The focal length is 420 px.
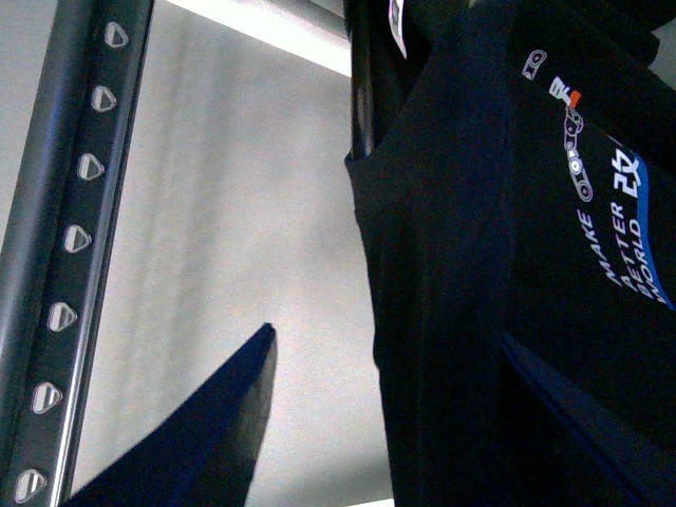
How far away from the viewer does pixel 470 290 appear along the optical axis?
84 mm

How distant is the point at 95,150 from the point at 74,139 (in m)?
0.015

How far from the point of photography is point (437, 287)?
0.283 feet

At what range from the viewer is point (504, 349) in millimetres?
82

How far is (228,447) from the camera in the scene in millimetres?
70

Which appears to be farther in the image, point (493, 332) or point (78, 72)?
point (78, 72)

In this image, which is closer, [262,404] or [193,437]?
[193,437]

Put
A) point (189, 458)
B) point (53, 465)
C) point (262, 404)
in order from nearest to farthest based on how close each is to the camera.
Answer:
point (189, 458) < point (262, 404) < point (53, 465)

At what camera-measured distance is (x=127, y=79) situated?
325 millimetres

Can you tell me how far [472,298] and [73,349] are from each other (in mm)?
288

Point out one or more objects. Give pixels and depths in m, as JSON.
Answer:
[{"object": "rail", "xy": [74, 243], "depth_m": 0.293}]

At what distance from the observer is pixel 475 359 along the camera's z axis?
82mm

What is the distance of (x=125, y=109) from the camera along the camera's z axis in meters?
0.321

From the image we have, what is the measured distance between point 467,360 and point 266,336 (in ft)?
0.138

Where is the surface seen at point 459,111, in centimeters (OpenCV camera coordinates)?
(2.9, -3.5, 10.0)

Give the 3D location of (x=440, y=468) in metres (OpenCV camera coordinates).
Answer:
(0.020, 0.040, 0.080)

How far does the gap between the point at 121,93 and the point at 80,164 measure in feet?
0.211

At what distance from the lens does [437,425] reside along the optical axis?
0.082 meters
